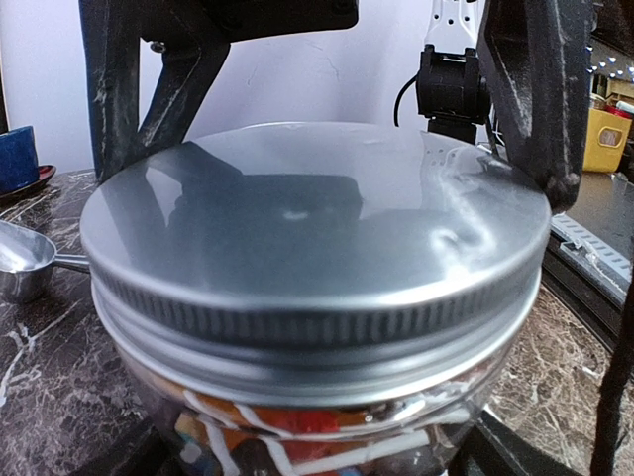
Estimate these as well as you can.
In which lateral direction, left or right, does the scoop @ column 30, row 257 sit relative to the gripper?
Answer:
left
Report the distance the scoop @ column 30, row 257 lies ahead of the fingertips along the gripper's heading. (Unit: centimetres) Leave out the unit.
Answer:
9.9
